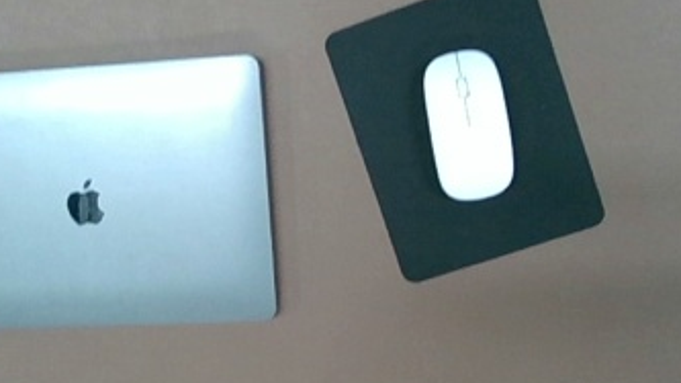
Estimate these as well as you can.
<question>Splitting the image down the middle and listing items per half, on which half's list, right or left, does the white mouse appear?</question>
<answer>right</answer>
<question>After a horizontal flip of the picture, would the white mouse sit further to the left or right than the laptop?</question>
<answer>left</answer>
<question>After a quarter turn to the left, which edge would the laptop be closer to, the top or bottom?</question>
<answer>bottom</answer>
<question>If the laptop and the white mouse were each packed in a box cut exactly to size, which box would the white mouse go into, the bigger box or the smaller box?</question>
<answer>the smaller box</answer>
